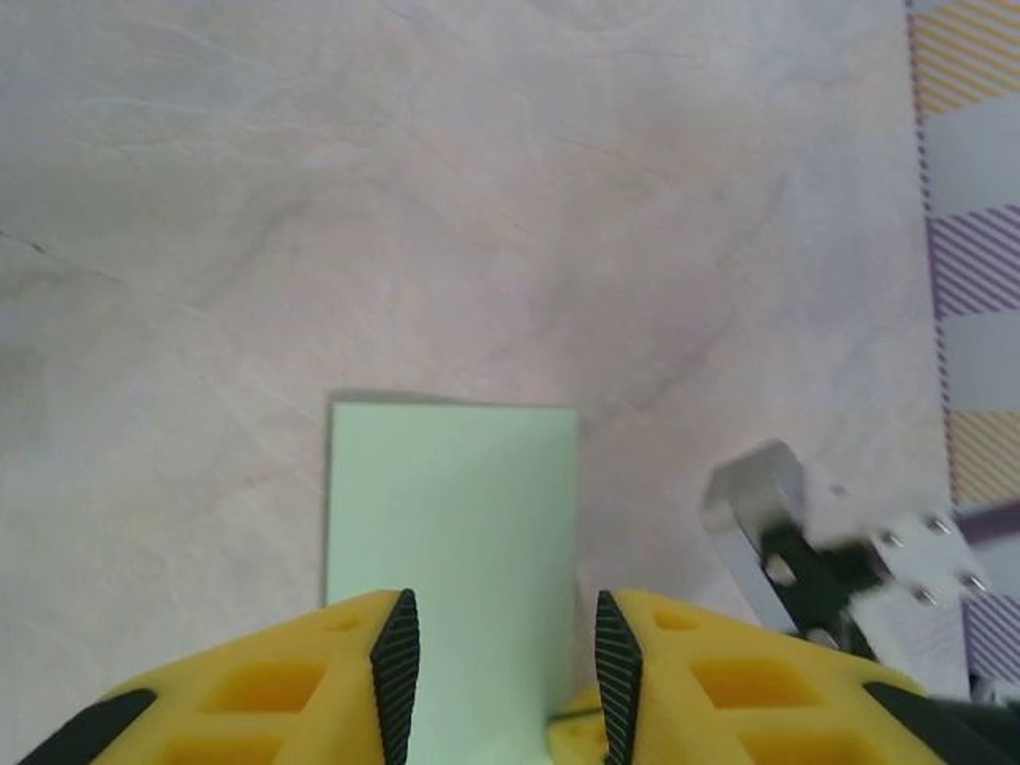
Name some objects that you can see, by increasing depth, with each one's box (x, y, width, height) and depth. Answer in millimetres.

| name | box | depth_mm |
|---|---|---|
| light green paper | [327, 403, 250, 362] | 195 |
| patterned cloth | [908, 0, 112, 505] | 523 |

